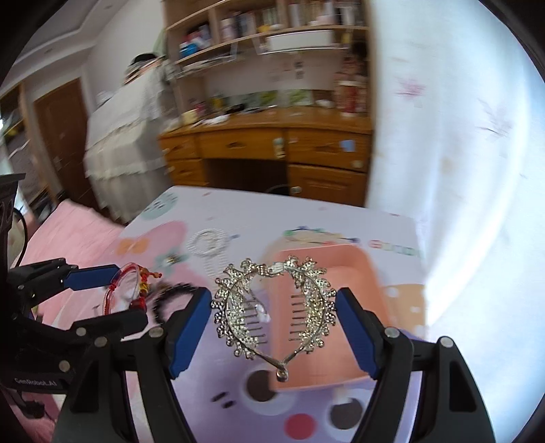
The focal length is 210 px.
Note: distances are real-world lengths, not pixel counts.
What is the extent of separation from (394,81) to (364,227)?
0.982 ft

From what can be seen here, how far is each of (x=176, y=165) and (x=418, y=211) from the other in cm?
125.2

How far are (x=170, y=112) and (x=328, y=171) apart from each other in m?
1.131

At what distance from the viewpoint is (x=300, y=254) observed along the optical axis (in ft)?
0.924

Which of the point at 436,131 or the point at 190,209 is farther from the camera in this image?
the point at 190,209

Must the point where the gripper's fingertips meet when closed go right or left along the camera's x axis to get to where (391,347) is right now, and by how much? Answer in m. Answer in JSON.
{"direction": "right", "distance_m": 0.043}

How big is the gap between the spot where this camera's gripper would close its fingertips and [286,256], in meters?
0.151

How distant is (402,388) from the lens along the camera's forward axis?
4.1cm

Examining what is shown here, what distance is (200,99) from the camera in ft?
3.978

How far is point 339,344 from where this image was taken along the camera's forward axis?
8.42 inches

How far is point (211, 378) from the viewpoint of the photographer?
0.655ft

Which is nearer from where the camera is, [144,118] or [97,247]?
[97,247]

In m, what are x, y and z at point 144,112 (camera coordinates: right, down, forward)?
(-0.852, -0.806, 1.008)

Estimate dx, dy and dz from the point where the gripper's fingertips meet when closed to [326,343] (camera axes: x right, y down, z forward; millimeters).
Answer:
(61, 92, 89)

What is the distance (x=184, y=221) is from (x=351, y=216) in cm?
35.4

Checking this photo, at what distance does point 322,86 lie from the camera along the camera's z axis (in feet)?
3.211

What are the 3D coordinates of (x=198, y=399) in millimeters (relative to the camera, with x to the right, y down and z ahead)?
(-89, 195, 178)

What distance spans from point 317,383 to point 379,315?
10.8 centimetres

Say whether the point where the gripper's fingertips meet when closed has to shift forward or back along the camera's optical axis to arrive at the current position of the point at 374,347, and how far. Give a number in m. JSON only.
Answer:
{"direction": "back", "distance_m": 0.066}

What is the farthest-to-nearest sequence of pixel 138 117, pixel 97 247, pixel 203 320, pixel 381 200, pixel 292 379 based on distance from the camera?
pixel 138 117, pixel 97 247, pixel 381 200, pixel 292 379, pixel 203 320

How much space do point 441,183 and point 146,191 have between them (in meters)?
1.543

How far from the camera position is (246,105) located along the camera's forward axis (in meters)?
1.173

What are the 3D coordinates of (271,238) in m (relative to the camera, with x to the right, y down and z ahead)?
(-0.003, 0.006, 0.368)

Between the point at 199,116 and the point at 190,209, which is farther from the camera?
the point at 199,116

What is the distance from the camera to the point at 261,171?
128.9 cm

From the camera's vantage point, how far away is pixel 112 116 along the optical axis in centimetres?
115.4

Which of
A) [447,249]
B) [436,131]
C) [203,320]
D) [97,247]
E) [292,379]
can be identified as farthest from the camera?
[97,247]
